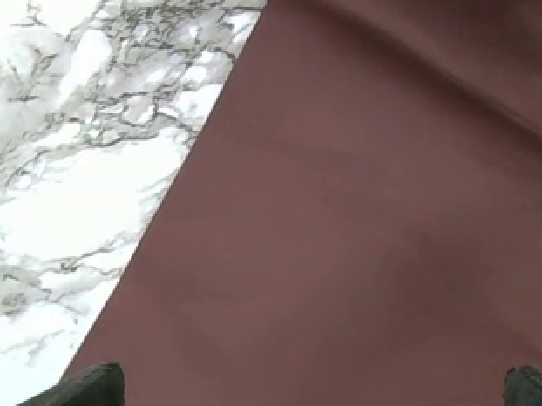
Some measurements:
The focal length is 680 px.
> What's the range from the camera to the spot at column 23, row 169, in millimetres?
Roughly 395 millimetres.
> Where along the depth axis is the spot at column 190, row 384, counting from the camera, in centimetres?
37.3 centimetres or so.
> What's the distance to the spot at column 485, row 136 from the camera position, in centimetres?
It's 35.9 centimetres away.
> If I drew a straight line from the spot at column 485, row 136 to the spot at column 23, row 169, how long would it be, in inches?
9.9 inches or so.
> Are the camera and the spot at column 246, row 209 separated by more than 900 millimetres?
No
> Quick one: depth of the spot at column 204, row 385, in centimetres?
I'd estimate 37.2 centimetres.
